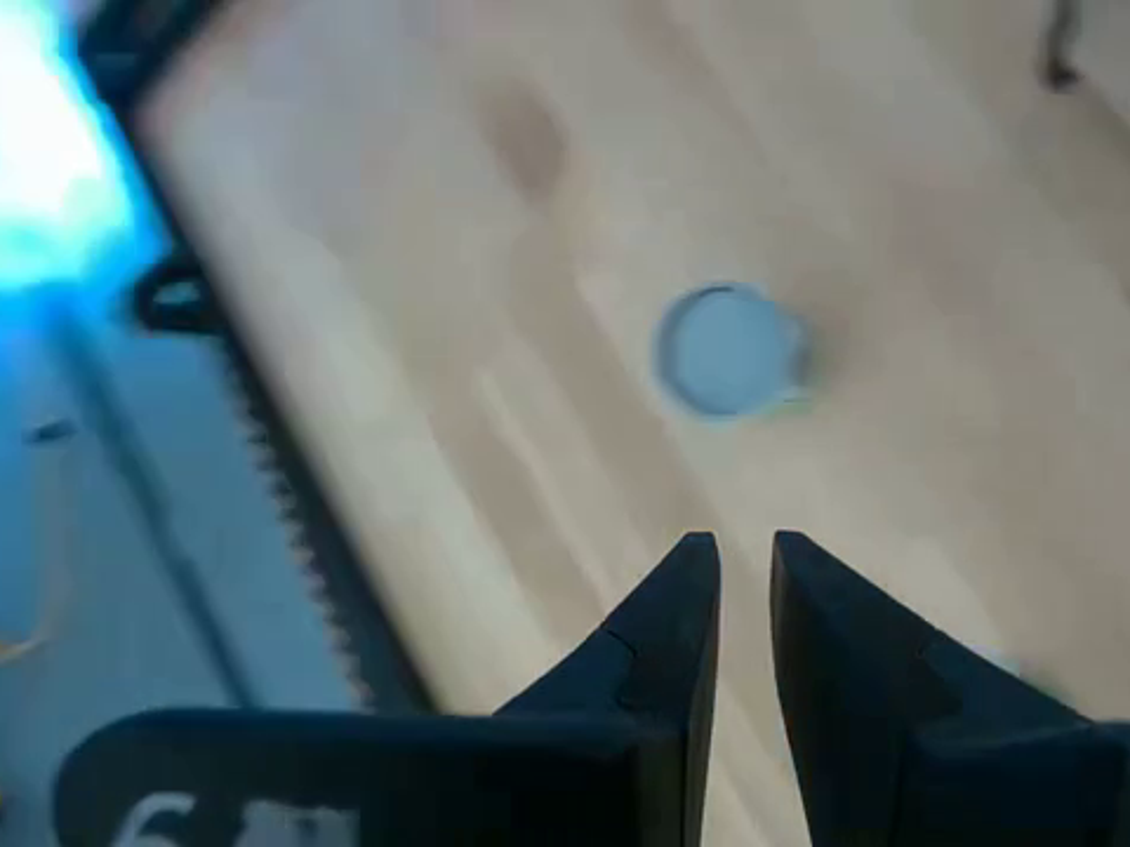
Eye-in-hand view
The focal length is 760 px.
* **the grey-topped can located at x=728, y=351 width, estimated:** 0.065 m
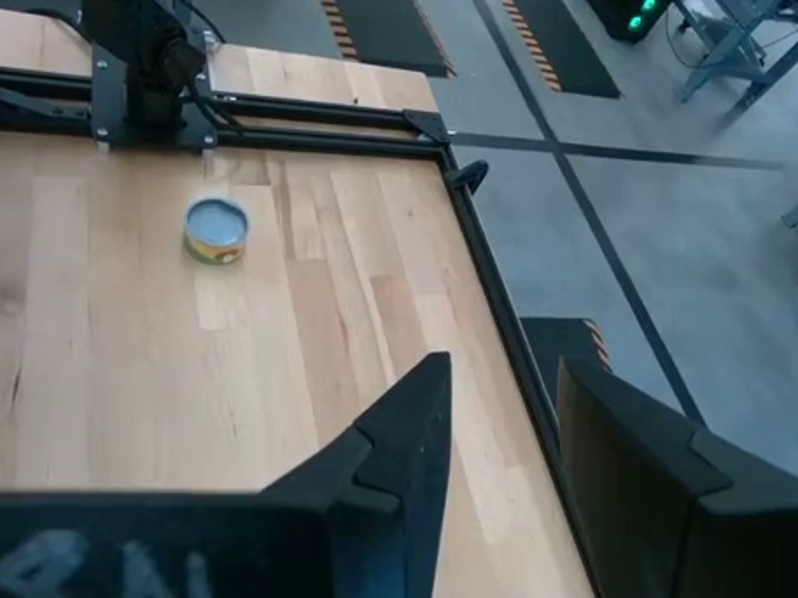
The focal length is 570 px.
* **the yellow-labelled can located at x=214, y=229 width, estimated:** 0.061 m
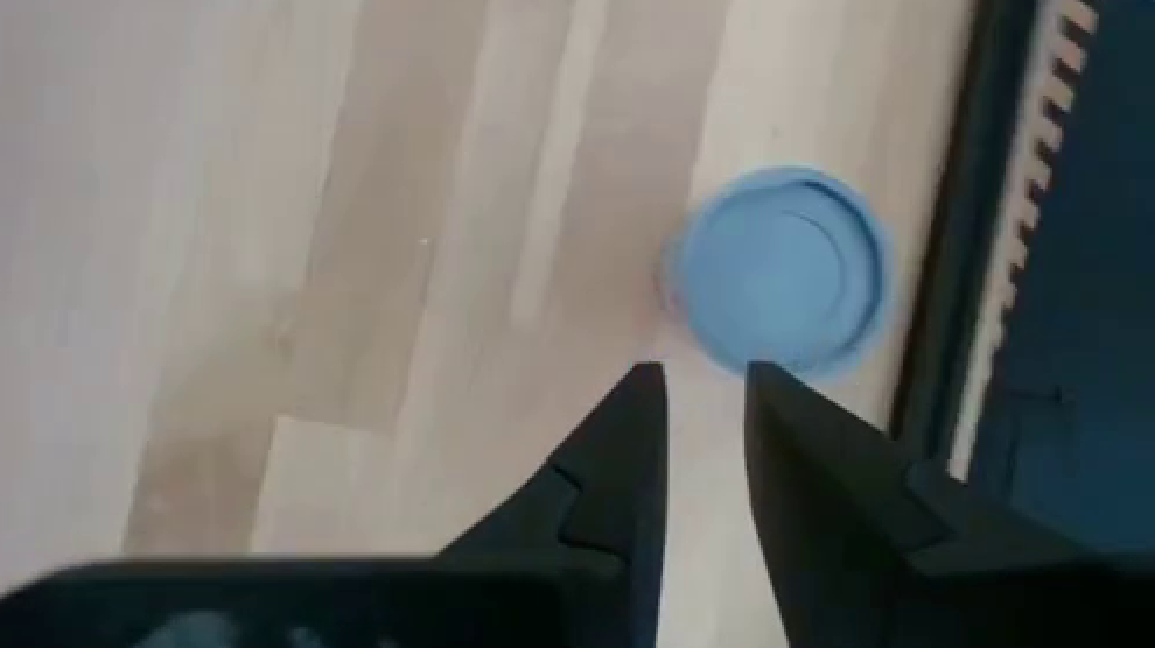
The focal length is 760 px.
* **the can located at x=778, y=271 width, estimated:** 0.062 m
